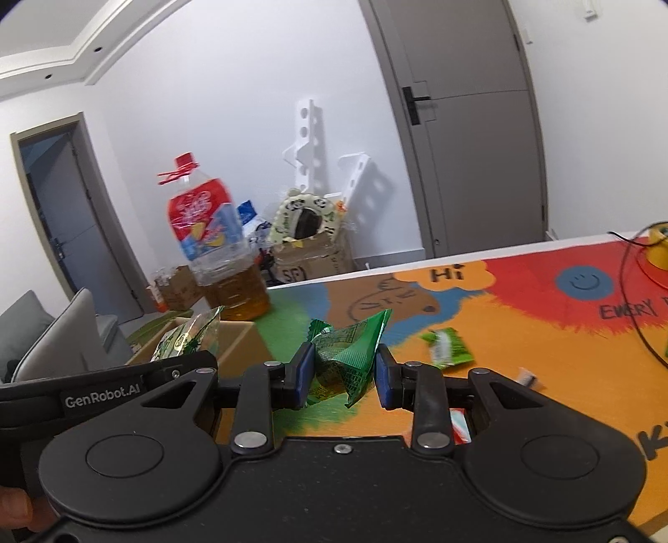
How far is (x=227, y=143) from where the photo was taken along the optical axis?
1.873 metres

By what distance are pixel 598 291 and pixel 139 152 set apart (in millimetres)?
2818

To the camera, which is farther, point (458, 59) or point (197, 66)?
point (197, 66)

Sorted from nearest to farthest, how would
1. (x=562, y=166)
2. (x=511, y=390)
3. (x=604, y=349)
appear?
(x=511, y=390), (x=604, y=349), (x=562, y=166)

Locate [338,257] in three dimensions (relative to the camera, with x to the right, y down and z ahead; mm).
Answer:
(-23, -105, 1838)

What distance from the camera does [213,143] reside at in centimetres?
189.0

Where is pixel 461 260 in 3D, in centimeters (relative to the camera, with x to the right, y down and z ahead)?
(20.0, -2.6, 50.0)

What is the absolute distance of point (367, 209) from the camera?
193.9 centimetres

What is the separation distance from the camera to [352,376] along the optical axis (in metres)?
0.128

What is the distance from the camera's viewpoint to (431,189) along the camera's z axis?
178.9cm

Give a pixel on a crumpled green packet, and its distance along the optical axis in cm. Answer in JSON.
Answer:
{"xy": [350, 354], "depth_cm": 13.3}

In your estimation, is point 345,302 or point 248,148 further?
point 248,148

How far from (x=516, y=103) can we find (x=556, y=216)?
710mm

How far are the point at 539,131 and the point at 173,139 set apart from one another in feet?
8.144

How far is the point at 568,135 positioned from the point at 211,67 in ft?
7.083

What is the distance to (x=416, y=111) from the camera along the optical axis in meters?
1.576

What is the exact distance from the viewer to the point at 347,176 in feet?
5.929

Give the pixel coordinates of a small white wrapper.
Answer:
[527,378]

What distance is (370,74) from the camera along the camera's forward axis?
1.518 m
